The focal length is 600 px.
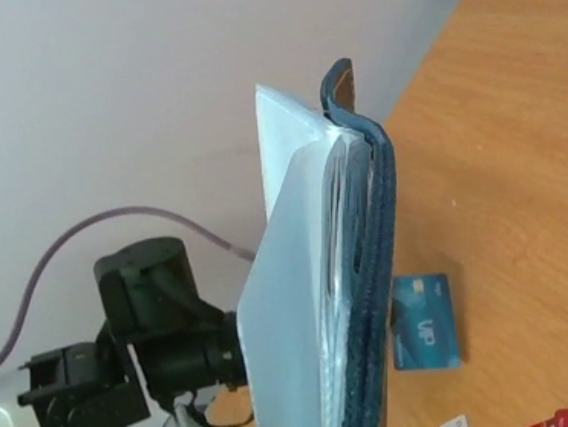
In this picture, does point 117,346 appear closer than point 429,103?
Yes

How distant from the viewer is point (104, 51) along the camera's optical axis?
0.694m

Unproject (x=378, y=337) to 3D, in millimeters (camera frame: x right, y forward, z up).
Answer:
(14, 89, -19)

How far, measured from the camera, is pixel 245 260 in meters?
0.824

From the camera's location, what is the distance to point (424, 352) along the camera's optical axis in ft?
1.548

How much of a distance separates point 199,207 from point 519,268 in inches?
17.05

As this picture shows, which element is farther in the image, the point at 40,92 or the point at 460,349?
the point at 40,92

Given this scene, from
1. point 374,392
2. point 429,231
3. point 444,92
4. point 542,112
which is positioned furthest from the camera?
point 444,92

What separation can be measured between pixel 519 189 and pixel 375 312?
0.464m

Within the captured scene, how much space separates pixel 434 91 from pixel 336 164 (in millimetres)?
620

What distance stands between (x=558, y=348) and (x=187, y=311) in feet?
0.904

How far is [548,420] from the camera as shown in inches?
15.38

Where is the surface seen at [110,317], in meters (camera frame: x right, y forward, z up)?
(-0.126, 0.450, -0.077)

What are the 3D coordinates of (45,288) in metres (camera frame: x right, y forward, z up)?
(-0.286, 0.748, -0.091)

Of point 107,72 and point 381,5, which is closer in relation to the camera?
point 107,72

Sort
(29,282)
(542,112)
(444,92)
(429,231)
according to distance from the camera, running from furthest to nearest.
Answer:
(29,282)
(444,92)
(429,231)
(542,112)

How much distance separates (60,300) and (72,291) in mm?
18

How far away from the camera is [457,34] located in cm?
70.2

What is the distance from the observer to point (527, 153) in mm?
523

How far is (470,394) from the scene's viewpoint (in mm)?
455

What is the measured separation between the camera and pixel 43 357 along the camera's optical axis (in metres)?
0.484

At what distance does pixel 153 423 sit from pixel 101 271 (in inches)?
19.16

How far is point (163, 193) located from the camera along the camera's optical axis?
0.762 meters
